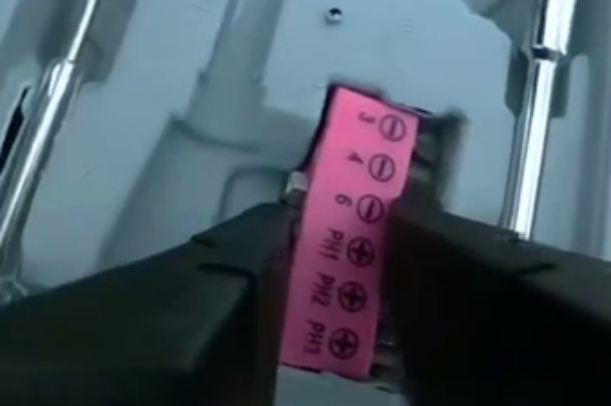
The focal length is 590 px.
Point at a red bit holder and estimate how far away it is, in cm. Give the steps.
Location: (349, 289)
Opposite edges: (318, 371), (372, 95)
Size in pixels = √((372 − 318)² + (371 − 95)²) = 281 px
True size ≈ 4.6 cm
Depth = focal length × true size / size in pixels = 590 × 4.6 / 281 = 9.7 cm
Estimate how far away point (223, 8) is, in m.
0.106
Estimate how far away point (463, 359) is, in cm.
6.9
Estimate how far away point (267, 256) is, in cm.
6.8
